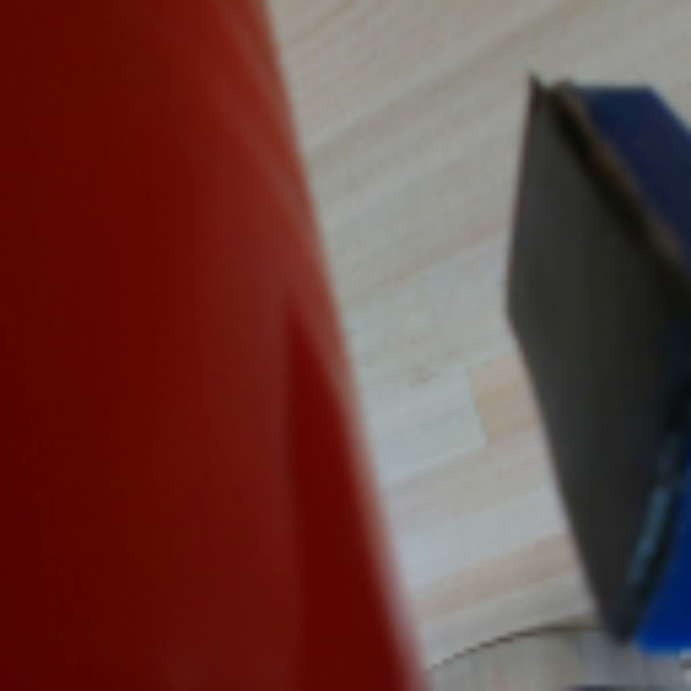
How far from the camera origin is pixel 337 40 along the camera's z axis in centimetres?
11.4

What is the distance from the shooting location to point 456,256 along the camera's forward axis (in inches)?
5.97

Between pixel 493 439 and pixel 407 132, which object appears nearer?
pixel 407 132

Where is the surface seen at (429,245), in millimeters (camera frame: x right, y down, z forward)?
(18, -16, 148)

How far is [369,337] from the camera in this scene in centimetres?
16.7

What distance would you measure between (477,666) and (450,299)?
224mm

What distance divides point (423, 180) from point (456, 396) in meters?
0.066

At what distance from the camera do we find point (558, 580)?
0.295 metres

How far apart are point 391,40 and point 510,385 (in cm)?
9.6

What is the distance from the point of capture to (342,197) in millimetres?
136

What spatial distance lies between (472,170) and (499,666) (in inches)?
9.92

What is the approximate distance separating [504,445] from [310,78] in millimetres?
124

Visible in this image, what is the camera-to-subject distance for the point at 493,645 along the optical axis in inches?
13.31

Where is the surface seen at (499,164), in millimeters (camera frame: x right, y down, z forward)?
(31, -27, 136)

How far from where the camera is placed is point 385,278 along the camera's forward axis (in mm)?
153

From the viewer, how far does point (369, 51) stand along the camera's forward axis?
0.115 meters

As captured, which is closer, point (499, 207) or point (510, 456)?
point (499, 207)

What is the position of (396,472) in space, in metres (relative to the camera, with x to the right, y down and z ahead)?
(0.016, 0.031, 0.213)

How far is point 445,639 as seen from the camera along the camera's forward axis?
1.078 feet

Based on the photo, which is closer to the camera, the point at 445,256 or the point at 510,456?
the point at 445,256

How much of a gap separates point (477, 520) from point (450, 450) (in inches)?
1.80
